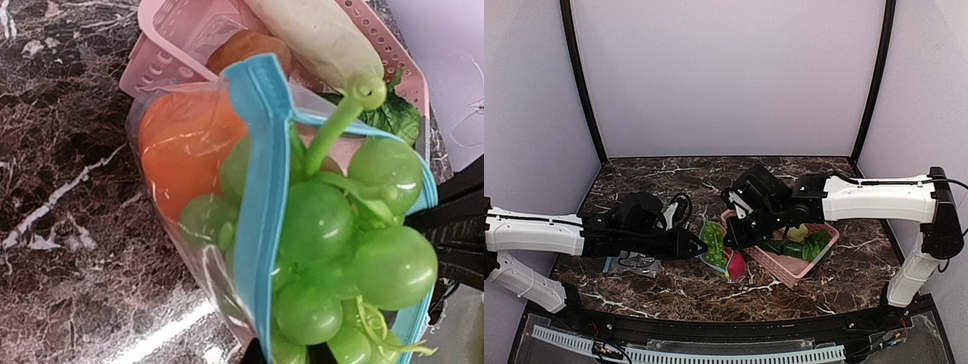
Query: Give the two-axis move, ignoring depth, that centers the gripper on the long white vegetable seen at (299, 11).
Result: 0.012 m right, 0.106 m up
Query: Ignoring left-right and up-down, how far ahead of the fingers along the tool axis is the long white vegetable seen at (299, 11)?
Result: 0.235 m
